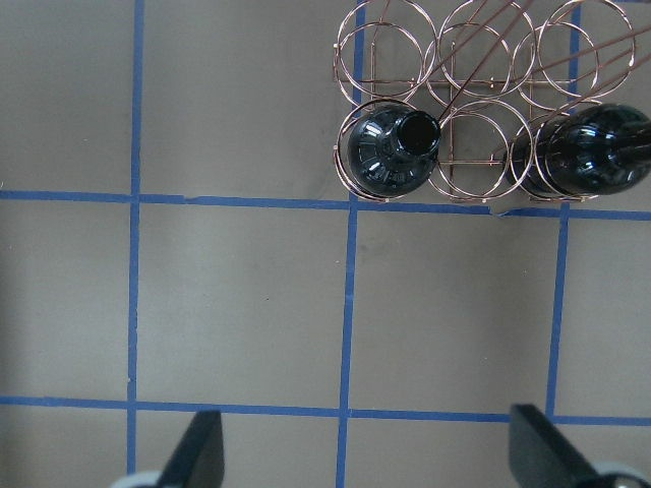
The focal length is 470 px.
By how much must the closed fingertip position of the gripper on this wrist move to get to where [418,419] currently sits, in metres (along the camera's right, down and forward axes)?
(0.090, 0.147, 0.385)

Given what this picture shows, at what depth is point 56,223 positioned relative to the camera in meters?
0.53

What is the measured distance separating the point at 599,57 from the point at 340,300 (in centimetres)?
39.7

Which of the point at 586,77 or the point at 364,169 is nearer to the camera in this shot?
the point at 364,169

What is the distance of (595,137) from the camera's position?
14.09 inches

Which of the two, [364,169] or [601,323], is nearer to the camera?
[364,169]

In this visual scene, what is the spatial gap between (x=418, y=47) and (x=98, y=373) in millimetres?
509

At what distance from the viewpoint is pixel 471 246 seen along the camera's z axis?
53.1 centimetres

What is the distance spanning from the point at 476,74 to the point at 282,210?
0.863ft

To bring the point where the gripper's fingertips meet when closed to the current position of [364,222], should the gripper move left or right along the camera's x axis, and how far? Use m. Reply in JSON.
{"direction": "right", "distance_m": 0.026}

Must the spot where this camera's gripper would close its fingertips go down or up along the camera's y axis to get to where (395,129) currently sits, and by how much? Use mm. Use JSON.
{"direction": "up", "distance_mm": 126}

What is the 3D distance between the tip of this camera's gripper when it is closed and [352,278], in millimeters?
375

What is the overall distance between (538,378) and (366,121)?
37.5 centimetres

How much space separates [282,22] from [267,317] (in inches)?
12.94

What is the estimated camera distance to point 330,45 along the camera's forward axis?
0.52 meters

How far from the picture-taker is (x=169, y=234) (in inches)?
20.90

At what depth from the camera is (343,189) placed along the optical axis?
527 mm

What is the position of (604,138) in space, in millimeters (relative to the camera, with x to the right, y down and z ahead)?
(205, -77, 351)

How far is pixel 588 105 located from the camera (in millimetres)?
521

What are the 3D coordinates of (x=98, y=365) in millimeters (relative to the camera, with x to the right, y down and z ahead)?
(-269, 144, 541)

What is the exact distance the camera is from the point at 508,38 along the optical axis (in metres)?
0.52

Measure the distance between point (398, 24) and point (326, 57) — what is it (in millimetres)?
87

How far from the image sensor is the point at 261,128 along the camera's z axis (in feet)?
1.72

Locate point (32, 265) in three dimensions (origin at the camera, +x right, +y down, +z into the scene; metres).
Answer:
(-0.341, 0.028, 0.533)

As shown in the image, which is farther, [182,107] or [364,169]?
[182,107]
